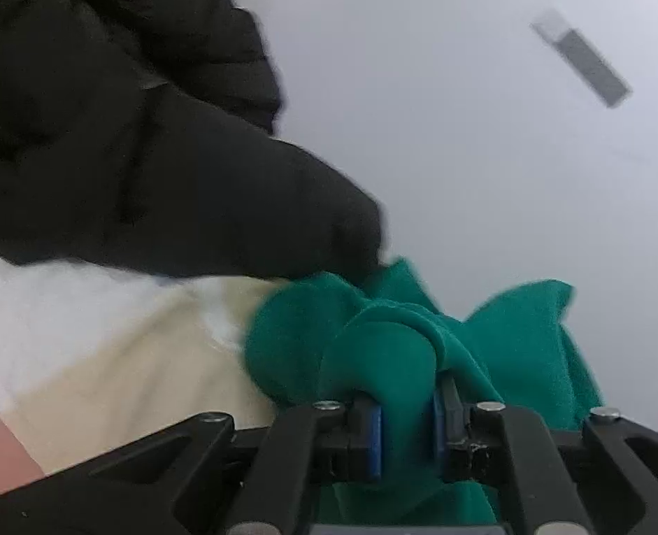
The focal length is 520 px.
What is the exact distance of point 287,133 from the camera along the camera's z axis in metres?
1.62

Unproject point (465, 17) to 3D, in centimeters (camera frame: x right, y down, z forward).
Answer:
(37.9, -74.1, 137.6)

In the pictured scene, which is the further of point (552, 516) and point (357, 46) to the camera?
point (357, 46)

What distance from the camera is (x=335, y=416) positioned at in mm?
101

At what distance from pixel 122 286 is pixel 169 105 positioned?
0.488 ft

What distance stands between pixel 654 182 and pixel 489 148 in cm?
51.8

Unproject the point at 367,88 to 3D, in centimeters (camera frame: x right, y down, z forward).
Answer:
(10.5, -54.1, 151.6)

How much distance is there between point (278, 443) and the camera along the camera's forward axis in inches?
3.50

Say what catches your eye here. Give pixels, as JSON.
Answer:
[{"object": "green garment", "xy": [341, 338]}]

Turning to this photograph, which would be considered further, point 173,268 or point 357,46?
point 357,46

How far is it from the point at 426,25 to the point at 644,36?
661 mm

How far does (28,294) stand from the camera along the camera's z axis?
0.840 feet

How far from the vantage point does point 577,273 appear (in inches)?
57.22

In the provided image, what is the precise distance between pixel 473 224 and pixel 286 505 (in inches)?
59.97

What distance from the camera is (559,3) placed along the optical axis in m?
1.28

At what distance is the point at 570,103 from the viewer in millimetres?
1344

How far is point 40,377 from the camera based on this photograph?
22.6cm

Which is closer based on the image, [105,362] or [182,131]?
[105,362]
